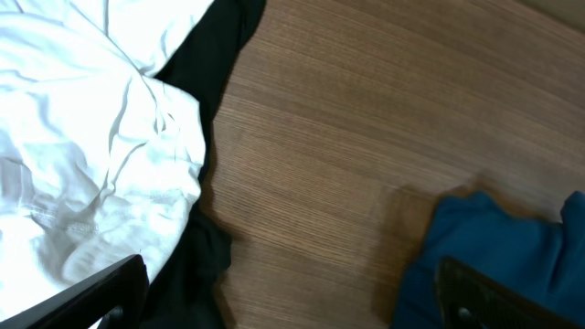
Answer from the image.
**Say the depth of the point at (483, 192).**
Its depth is about 13.5 inches.

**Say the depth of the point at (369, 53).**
Its depth is about 13.4 inches.

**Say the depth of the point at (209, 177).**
Its depth is about 12.0 inches.

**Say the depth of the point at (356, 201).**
Its depth is about 12.9 inches.

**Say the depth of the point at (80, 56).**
Its depth is about 10.4 inches.

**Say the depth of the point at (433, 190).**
Its depth is about 13.4 inches.

